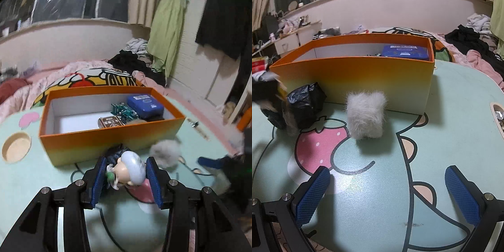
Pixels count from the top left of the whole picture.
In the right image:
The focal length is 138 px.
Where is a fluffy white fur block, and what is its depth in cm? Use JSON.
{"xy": [366, 115], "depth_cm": 11.1}
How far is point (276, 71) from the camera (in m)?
0.146
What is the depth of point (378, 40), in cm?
21.5
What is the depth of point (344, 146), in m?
0.141
